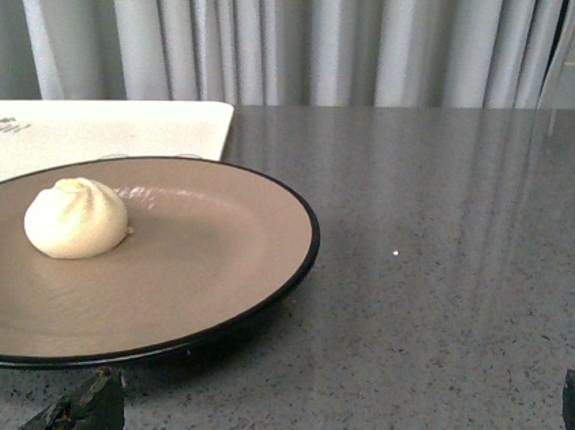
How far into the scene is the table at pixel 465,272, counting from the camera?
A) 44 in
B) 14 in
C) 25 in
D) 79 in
B

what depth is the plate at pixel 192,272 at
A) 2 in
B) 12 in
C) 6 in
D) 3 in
B

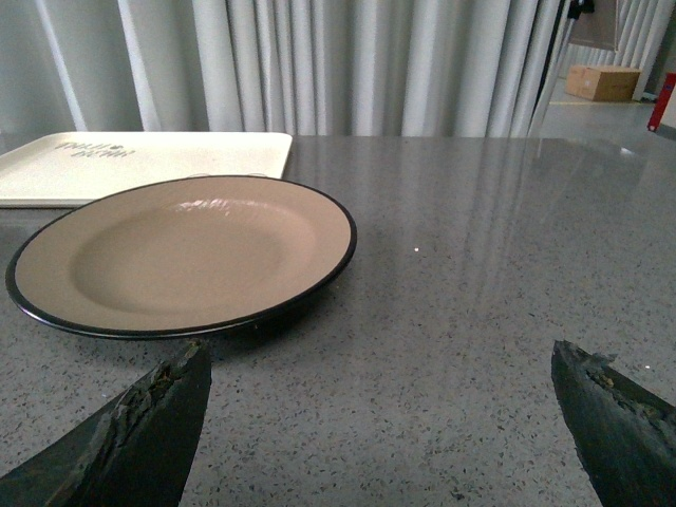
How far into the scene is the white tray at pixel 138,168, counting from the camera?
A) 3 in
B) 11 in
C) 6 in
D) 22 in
D

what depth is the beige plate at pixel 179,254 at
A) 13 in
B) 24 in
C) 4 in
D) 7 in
A

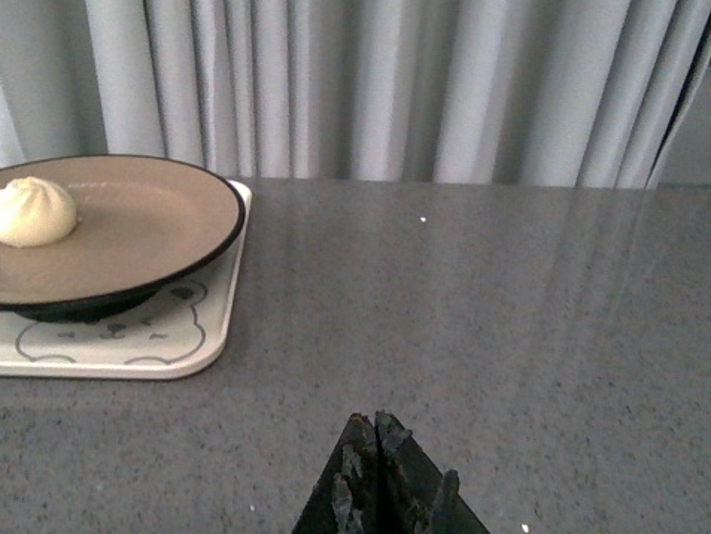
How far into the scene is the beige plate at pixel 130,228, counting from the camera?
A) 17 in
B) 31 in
A

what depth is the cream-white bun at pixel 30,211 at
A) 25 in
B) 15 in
B

